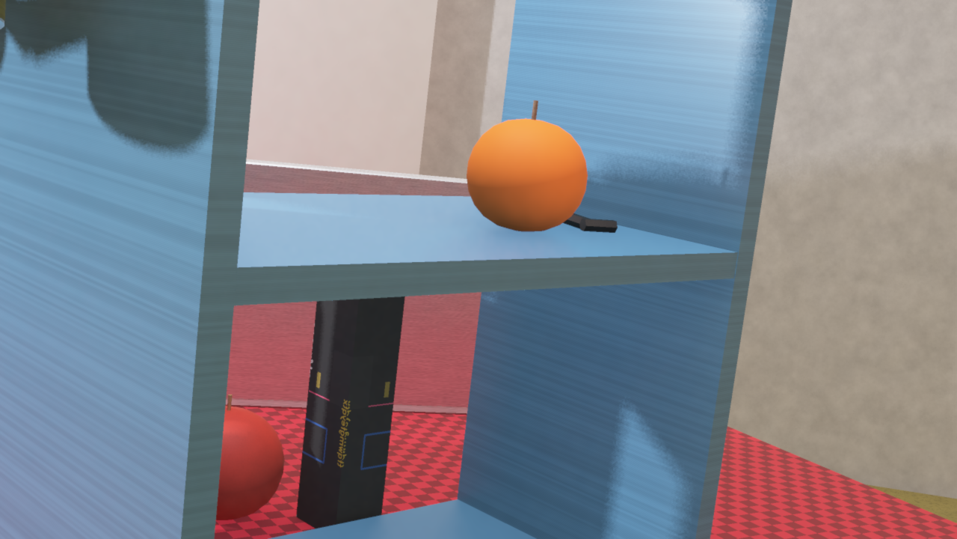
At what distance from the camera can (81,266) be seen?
0.518 metres

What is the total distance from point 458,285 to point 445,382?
1.820ft

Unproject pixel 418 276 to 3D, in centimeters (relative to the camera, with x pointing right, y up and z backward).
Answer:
(-2.5, -0.3, -51.9)

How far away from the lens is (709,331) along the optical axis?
68.8 centimetres

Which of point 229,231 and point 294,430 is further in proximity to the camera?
point 294,430

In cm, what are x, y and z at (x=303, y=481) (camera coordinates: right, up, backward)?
(-11.4, -13.9, -80.9)

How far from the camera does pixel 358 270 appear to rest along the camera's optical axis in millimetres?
497

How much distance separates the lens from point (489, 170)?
0.628m

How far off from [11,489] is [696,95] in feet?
1.343

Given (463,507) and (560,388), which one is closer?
(560,388)

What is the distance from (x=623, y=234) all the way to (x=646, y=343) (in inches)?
2.80

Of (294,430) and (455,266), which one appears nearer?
(455,266)

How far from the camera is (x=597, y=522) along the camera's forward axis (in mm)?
752

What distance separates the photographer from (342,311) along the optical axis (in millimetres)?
774

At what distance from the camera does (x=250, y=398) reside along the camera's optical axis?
3.434 ft

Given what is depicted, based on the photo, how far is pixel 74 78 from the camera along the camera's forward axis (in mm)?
518

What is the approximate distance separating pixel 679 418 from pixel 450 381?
1.324ft
